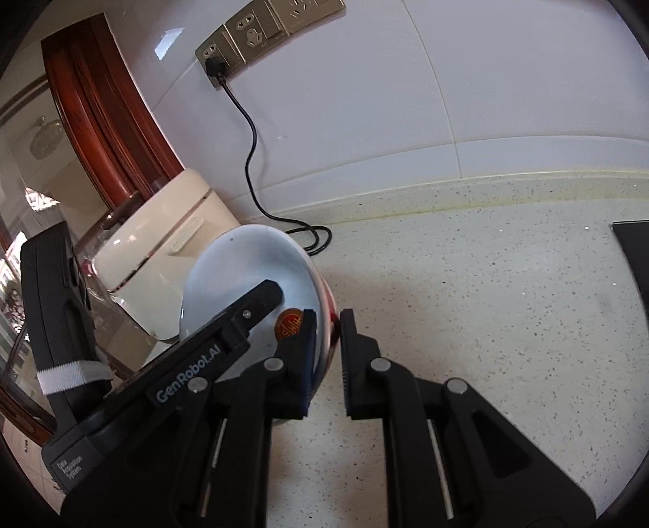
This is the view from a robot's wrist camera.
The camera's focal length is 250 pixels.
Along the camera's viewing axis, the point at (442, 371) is 17 cm out.
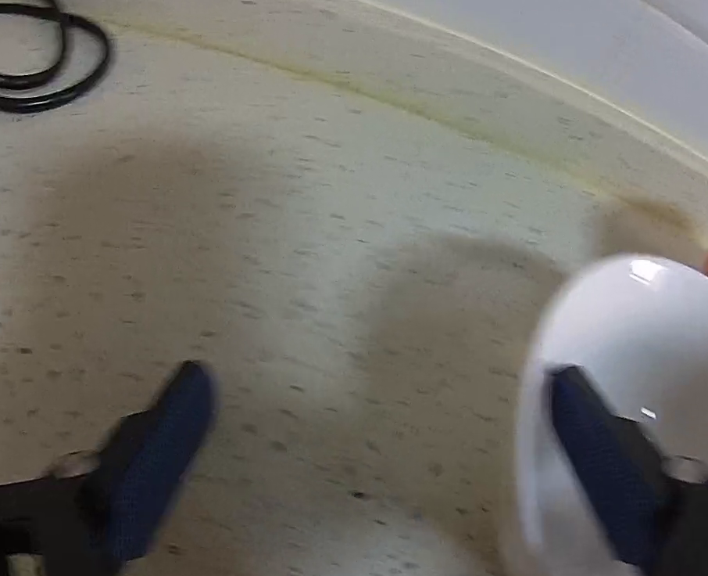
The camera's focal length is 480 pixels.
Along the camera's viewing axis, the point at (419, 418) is 13 cm out.
